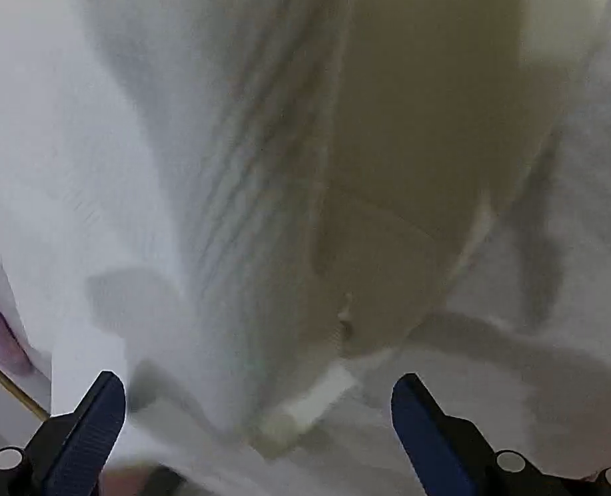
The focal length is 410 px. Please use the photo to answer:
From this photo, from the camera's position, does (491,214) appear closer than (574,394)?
Yes

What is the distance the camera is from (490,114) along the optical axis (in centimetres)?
7.6

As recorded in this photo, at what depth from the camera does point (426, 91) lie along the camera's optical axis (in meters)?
0.078

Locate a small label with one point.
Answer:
(308, 404)

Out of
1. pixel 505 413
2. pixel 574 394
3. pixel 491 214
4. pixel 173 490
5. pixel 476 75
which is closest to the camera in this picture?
pixel 476 75

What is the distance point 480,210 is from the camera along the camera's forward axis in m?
0.092

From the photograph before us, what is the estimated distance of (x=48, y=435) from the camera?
0.222 ft

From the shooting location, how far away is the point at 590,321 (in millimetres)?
94

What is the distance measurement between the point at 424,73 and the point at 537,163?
31 mm

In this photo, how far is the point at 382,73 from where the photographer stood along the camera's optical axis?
0.079 m

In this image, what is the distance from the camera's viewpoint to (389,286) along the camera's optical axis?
11.6 centimetres

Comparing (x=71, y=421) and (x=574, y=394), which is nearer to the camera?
(x=71, y=421)

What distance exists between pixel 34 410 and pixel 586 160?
2313mm

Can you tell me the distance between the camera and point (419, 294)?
0.116 m

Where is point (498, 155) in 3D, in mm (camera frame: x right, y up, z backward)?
(42, 20, -81)

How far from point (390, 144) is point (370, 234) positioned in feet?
0.088

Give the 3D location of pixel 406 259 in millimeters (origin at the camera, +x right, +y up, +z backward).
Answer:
(27, -3, -109)
